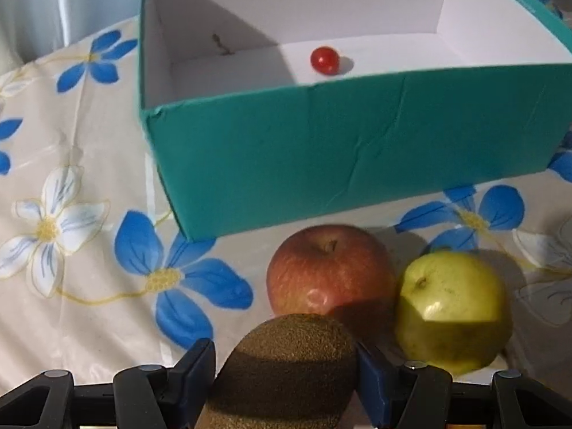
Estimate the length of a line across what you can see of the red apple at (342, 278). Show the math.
True size ~ 6.3 cm
Endpoints: (272, 259), (396, 293)
Size in the image = sqrt((396 - 272)**2 + (293 - 259)**2) = 129 px
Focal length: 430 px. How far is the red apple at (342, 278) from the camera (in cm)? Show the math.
Distance = focal length * true size / size in the image = 430 * 6.3 / 129 = 21.0 cm
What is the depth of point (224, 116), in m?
0.188
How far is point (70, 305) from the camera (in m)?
0.247
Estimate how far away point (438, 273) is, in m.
0.194
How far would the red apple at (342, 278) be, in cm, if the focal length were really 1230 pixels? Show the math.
Distance = focal length * true size / size in the image = 1230 * 6.3 / 129 = 60.1 cm
